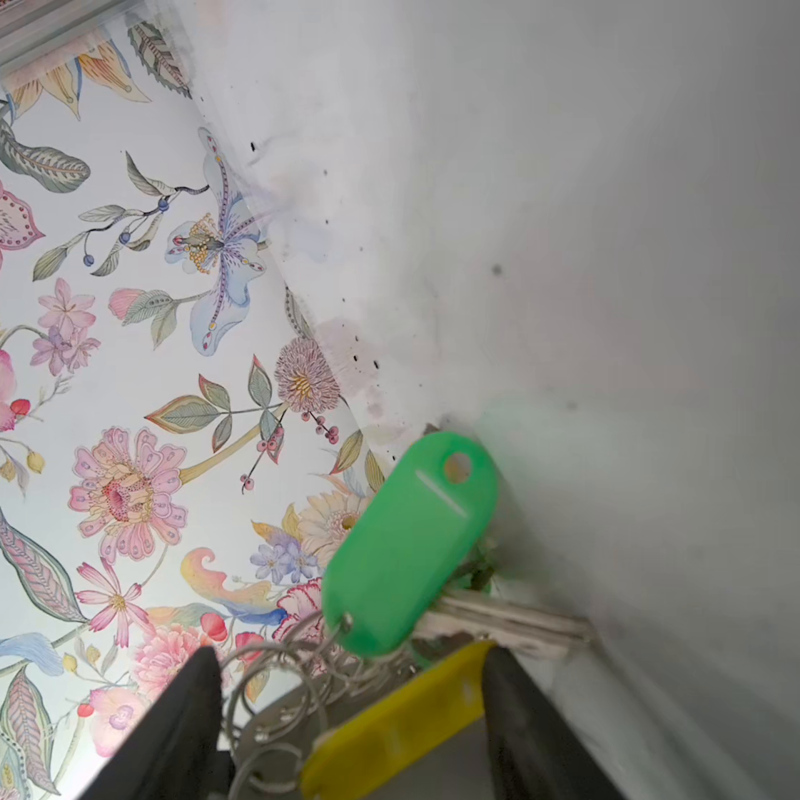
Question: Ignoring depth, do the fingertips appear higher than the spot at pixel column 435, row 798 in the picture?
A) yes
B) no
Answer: A

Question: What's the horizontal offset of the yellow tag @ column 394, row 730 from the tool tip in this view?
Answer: 0.010 m to the right.

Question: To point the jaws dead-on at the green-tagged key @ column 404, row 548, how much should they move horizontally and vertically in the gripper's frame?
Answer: 0.012 m to the right; 0.020 m up.

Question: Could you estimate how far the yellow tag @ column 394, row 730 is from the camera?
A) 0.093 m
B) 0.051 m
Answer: A

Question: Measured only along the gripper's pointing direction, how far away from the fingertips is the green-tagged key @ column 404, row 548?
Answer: 0.013 m.

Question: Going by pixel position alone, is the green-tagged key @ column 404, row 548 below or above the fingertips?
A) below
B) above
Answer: B

